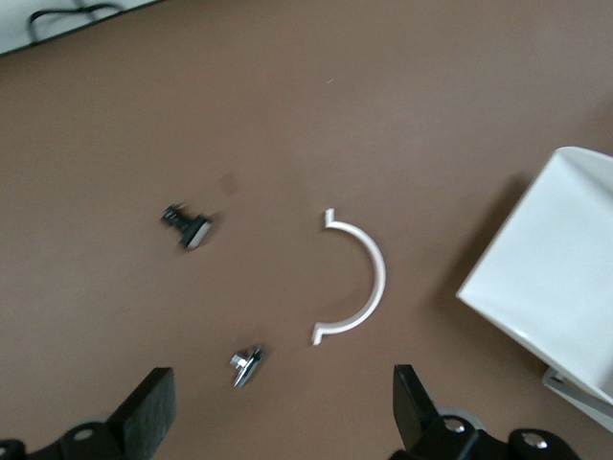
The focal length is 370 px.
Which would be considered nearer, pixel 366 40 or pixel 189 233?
pixel 189 233

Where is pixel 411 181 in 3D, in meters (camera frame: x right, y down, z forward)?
(0.154, -0.079, 0.560)

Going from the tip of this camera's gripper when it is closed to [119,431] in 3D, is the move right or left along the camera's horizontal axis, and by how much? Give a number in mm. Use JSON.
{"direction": "left", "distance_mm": 47}

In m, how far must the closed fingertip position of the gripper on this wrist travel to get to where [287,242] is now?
0.384

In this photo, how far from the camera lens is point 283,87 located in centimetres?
54.6

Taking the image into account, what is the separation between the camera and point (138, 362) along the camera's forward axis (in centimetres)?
52.6

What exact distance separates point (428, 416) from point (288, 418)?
0.483 meters

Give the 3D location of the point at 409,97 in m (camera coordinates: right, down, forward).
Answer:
(0.152, -0.208, 0.561)

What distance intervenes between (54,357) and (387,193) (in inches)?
20.95

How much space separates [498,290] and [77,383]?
1.973 feet

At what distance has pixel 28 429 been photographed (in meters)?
0.513

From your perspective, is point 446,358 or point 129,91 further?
point 446,358

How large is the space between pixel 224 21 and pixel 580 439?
0.841m

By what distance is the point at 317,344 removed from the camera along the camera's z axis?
54.6 cm

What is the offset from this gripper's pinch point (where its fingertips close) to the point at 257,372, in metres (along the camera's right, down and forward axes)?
(-0.066, 0.139, 0.374)

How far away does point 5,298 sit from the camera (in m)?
0.512

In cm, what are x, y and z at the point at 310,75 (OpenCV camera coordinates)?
(0.2, -23.6, 54.9)

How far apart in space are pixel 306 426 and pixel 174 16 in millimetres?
628

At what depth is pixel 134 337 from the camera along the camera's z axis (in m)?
0.526

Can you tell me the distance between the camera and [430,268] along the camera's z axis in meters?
0.562

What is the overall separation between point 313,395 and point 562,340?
36.6cm

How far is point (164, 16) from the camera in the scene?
0.532 meters

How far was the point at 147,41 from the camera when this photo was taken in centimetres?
53.0

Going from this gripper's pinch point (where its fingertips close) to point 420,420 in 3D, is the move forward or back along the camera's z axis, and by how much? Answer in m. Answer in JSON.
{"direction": "back", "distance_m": 0.051}

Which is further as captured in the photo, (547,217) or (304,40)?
(304,40)
